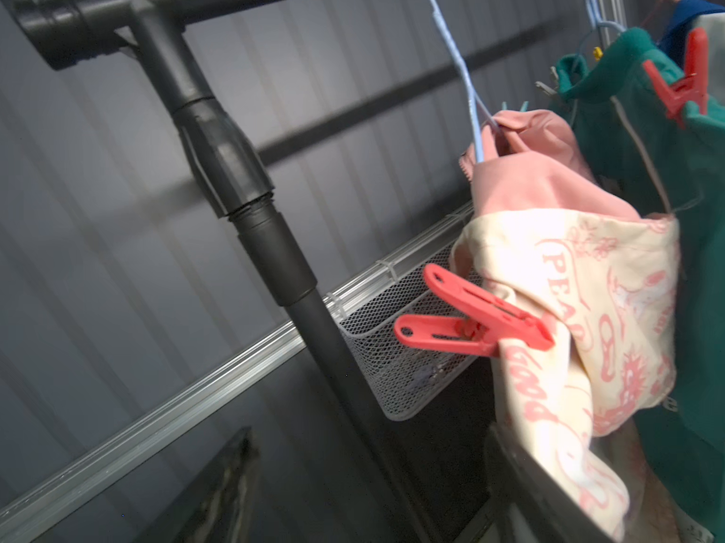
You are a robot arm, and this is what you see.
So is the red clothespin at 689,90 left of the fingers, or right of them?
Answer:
right
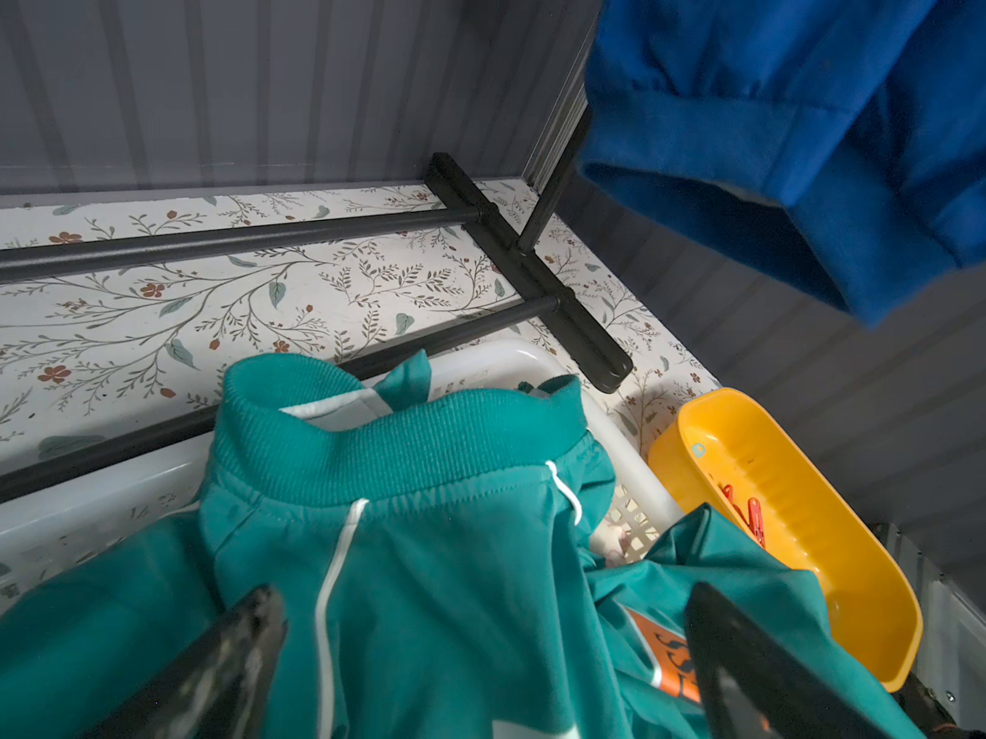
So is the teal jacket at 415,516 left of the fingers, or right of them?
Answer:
left
